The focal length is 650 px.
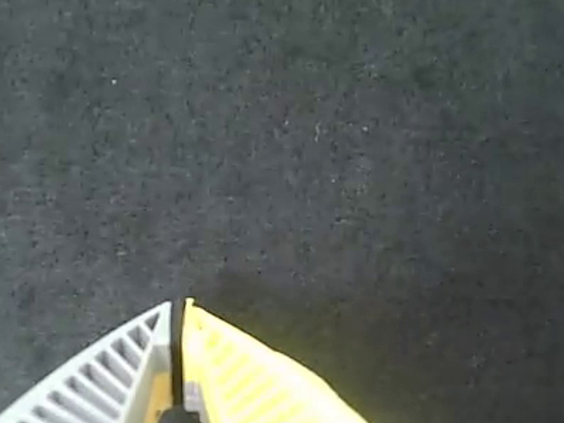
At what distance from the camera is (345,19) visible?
146 mm

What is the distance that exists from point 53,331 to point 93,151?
39 mm

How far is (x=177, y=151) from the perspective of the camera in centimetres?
13.9

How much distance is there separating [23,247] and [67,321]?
0.061 feet

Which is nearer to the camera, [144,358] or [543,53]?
[144,358]

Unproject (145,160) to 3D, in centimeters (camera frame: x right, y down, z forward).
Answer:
(-2.9, -1.1, 13.8)

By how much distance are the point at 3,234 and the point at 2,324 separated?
0.062 ft

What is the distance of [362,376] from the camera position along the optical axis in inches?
5.42

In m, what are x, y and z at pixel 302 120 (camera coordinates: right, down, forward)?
(0.004, -0.020, 0.143)

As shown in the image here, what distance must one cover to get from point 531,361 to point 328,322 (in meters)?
0.043

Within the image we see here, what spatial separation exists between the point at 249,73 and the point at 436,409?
81mm

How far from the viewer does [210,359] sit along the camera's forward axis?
109 mm

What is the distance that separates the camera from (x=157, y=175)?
13.8cm

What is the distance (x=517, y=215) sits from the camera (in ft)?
0.477

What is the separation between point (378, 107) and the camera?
0.145 meters

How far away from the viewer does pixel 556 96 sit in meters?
0.149

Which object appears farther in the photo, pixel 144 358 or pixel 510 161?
pixel 510 161

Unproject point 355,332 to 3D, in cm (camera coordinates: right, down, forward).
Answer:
(1.5, 2.5, 13.9)

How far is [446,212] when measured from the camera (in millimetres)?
144

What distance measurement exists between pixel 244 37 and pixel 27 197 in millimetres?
59
